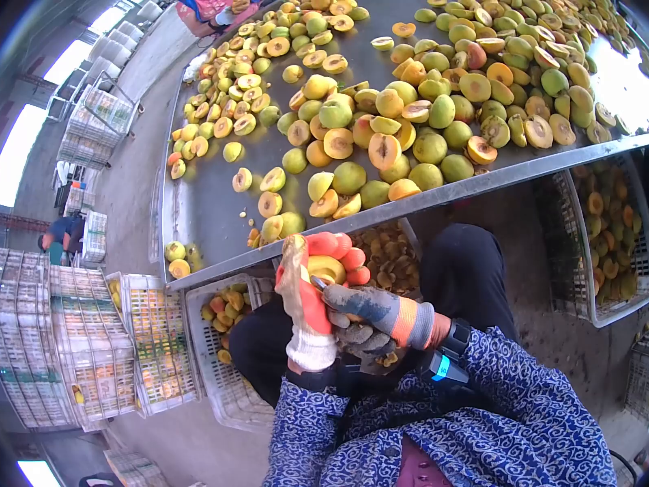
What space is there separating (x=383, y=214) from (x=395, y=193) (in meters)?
0.040

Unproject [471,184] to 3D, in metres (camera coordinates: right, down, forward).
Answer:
(0.224, -0.092, 0.329)

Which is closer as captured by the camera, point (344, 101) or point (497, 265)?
point (497, 265)

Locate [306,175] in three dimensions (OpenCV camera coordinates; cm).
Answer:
(-4.1, -14.9, 53.4)

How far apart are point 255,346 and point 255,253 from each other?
0.610ft

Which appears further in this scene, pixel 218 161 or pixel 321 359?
pixel 218 161

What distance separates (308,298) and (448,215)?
62.7cm

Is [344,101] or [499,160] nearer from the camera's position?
[499,160]

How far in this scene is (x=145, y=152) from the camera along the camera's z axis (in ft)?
5.260

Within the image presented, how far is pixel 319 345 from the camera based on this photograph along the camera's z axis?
1.007 ft

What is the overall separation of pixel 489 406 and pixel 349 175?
1.477ft

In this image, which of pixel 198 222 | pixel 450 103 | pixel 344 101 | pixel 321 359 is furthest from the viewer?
pixel 198 222

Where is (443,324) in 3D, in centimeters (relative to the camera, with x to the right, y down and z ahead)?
(14.7, 9.9, 27.1)

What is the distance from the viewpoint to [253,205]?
1.856 ft

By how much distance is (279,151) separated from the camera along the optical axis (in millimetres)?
553

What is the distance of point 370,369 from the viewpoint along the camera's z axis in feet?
2.528

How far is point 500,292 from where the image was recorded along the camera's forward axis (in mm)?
270

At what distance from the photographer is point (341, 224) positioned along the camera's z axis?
408mm

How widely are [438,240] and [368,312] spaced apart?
0.137 meters

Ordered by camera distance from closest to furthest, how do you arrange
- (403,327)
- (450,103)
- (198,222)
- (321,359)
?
1. (403,327)
2. (321,359)
3. (450,103)
4. (198,222)

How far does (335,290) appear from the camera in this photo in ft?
0.916

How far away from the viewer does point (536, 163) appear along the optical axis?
28.4cm

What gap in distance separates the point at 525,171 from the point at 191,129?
0.876 m
